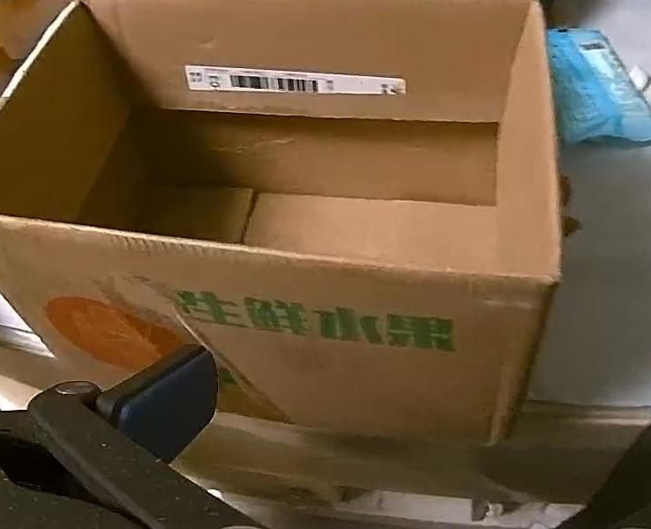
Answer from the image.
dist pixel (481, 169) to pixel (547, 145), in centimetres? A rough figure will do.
15 centimetres
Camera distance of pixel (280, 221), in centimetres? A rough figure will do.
44 centimetres
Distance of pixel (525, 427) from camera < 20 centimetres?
no
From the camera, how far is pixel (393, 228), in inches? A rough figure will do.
17 inches
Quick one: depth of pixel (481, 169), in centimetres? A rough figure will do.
39 centimetres
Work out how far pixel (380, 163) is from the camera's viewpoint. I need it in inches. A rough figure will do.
16 inches
